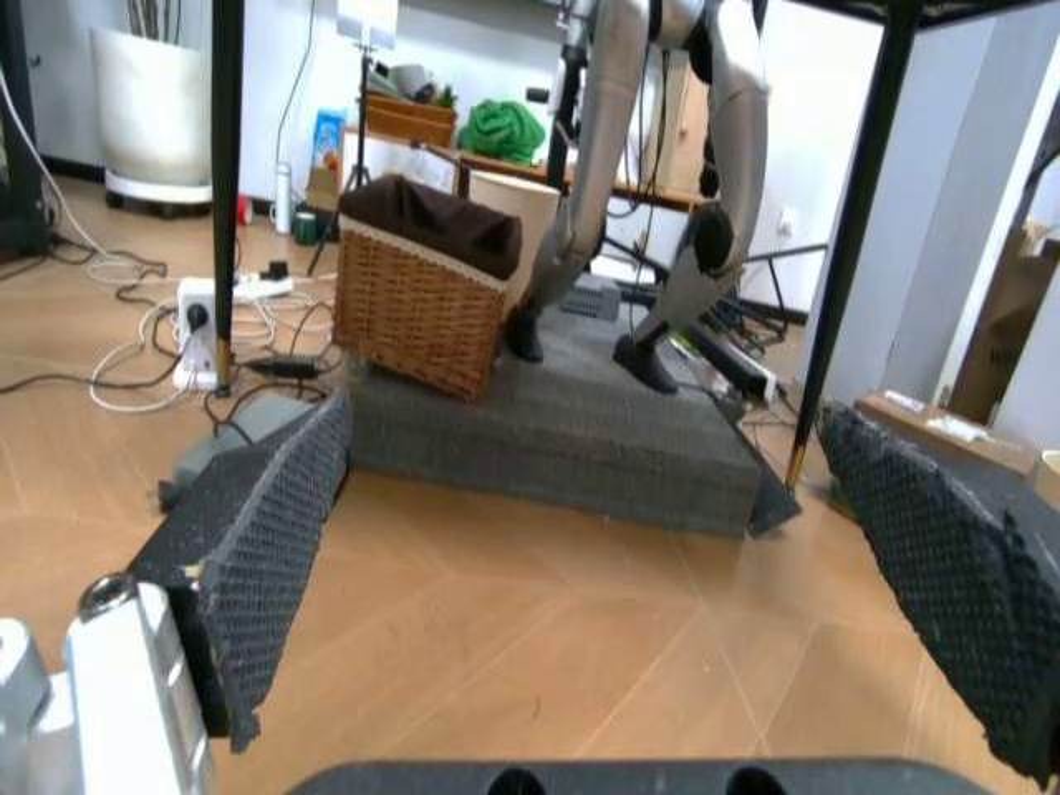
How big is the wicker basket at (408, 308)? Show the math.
Physical size ≈ 29.3 cm
Edges: (338, 280), (495, 343)
Apparent size = √((495 - 338)² + (343 - 280)²) = 169 px
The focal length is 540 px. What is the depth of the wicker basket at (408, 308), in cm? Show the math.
Distance from the camera = focal length · physical size / apparent size = 540 · 29.3 / 169 = 93.6 cm
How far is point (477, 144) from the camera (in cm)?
226.4
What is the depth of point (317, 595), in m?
0.727
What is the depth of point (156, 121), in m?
2.033
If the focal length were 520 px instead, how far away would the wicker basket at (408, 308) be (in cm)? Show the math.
Distance from the camera = focal length · physical size / apparent size = 520 · 29.3 / 169 = 90.2 cm
